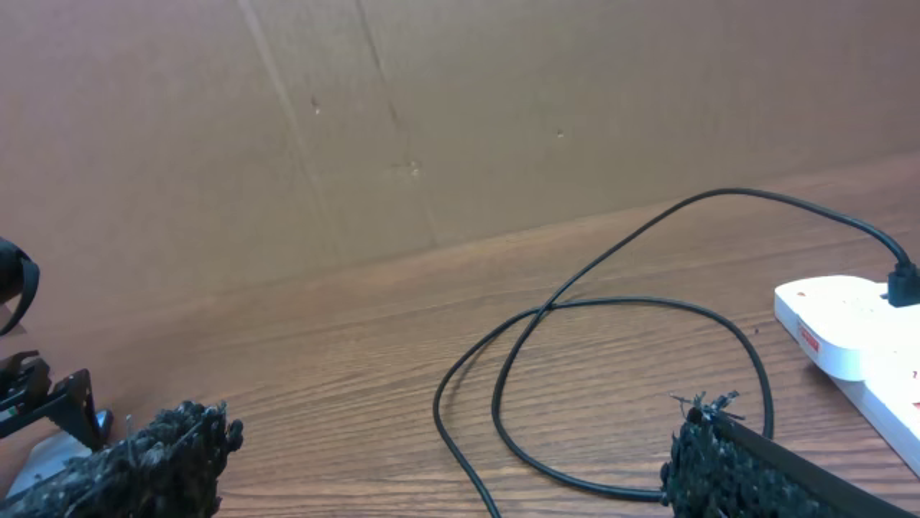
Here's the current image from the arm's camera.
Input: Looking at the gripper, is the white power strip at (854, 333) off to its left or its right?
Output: The white power strip at (854, 333)? right.
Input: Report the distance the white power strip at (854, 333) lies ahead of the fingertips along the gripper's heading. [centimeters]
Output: Roughly 15.1 cm ahead of the tips.
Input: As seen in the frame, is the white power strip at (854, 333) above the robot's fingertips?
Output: Yes.
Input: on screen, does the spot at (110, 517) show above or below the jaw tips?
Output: In the 2D image, the spot at (110, 517) is below the jaw tips.
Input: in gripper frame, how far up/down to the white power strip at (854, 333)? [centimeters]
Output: It's 7.7 cm down in the gripper's frame.
